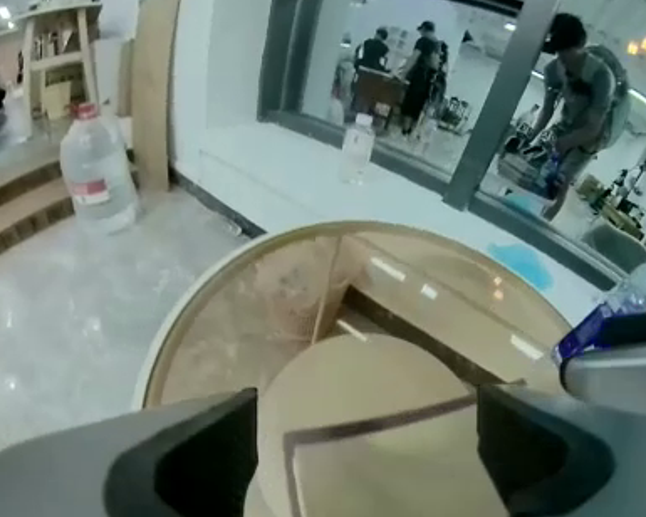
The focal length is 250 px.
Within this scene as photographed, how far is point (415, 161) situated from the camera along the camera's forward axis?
2.602ft

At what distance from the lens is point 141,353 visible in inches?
24.61

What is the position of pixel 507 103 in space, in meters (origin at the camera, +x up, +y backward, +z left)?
(0.398, -0.467, -0.441)

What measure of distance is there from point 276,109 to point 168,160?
63.4 centimetres

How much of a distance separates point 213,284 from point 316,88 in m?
1.232

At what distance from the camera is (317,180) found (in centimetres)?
72.1

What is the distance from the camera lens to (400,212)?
62.5 cm

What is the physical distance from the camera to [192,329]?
0.750 feet

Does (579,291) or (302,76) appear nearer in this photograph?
(579,291)

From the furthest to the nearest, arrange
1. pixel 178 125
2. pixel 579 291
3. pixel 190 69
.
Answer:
pixel 178 125 → pixel 190 69 → pixel 579 291

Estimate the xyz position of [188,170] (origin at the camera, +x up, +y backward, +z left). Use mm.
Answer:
(410, -1117, 637)

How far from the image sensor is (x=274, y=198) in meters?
0.761

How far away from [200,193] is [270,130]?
0.438m

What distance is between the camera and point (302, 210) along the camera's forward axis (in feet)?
2.217

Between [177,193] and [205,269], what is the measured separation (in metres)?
0.576

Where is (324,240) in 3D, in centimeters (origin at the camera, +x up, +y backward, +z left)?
(2.9, -41.8, -0.2)

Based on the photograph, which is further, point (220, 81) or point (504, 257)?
point (220, 81)

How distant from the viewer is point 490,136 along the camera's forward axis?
1.740 feet

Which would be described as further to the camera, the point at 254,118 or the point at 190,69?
the point at 254,118

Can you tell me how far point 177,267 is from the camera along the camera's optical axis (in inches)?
34.22

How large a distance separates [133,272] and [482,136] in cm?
118.9

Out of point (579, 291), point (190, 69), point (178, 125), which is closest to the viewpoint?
point (579, 291)

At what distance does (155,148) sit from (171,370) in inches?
54.73
